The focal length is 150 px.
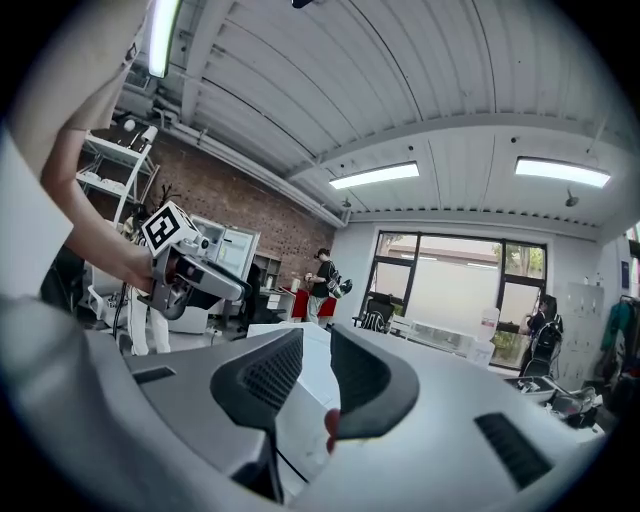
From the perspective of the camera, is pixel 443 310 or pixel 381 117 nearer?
pixel 381 117

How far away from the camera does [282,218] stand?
2999 millimetres

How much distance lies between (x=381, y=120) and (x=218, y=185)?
2482 millimetres

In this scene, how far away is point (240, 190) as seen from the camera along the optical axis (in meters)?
2.34

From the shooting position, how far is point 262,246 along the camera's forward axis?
277.3cm

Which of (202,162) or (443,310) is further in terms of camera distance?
(443,310)

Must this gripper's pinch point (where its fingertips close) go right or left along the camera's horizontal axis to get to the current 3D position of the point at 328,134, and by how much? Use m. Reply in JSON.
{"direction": "right", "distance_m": 0.108}

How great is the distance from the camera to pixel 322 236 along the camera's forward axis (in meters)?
3.85

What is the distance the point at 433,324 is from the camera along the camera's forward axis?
2329 mm

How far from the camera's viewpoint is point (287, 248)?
316.6 cm

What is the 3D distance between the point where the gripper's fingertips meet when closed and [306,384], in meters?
0.29

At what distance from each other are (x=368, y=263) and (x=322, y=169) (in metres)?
2.23

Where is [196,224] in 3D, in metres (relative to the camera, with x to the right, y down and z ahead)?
(-1.636, -0.379, 1.647)

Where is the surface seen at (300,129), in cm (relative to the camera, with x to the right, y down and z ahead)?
(-26.2, -161.6, 164.0)

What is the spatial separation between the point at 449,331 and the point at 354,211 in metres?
3.36

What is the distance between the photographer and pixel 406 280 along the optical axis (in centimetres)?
291.9

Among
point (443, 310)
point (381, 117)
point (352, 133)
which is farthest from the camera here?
point (443, 310)

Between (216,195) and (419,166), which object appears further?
(216,195)

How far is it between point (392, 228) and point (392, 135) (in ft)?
7.57

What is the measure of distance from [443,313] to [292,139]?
3885 millimetres

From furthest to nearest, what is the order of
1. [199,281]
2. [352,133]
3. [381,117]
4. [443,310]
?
[443,310] → [352,133] → [381,117] → [199,281]

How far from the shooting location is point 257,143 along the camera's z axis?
2.02 m

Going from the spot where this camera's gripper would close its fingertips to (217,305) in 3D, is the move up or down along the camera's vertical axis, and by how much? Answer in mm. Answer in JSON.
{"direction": "down", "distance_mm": 846}

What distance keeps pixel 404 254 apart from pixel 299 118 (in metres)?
3.14

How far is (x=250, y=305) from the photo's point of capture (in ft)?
5.73

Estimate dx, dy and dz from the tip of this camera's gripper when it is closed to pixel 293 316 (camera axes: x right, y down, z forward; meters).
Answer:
(-0.542, 1.232, 2.795)

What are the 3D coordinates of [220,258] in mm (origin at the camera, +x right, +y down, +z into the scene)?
(-1234, 66, 1665)
